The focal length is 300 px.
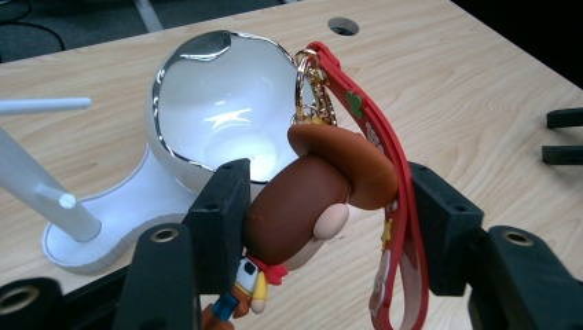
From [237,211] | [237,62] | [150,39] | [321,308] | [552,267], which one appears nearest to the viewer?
[552,267]

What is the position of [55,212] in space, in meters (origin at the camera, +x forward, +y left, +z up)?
(0.188, 0.150, -0.030)

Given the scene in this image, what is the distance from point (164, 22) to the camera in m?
1.48

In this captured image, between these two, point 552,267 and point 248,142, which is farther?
point 248,142

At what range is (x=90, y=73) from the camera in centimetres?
33.9

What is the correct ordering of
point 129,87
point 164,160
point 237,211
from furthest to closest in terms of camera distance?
point 129,87 → point 164,160 → point 237,211

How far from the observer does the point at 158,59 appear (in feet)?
1.20

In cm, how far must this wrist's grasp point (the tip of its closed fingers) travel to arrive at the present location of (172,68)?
14.8

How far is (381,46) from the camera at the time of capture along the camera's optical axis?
440mm

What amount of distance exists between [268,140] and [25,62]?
0.970 ft

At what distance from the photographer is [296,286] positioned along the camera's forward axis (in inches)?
9.48

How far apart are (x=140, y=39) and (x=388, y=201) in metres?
0.41

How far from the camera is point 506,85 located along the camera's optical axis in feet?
1.40

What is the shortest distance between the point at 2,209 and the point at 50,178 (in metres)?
0.12

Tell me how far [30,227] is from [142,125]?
12.7cm

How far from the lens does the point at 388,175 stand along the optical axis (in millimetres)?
83

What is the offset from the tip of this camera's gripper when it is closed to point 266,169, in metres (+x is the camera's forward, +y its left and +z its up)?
(0.165, 0.033, 0.003)

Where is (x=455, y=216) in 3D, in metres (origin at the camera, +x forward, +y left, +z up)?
(0.068, -0.037, -0.012)

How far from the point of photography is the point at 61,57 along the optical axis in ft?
1.14

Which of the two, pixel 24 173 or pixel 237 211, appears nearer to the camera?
pixel 237 211

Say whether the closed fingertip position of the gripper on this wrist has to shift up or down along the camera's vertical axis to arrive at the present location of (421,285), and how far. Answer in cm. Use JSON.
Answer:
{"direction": "down", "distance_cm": 2.5}

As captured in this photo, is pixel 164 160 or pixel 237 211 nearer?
pixel 237 211

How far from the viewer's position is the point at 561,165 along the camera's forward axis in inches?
13.85

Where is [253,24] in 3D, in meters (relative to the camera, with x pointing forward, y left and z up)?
(0.430, 0.055, 0.204)

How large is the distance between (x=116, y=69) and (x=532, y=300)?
41.0cm

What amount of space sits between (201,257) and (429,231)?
0.189ft

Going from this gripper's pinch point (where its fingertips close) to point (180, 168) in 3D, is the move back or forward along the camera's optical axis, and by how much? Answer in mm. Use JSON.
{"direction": "forward", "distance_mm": 82}
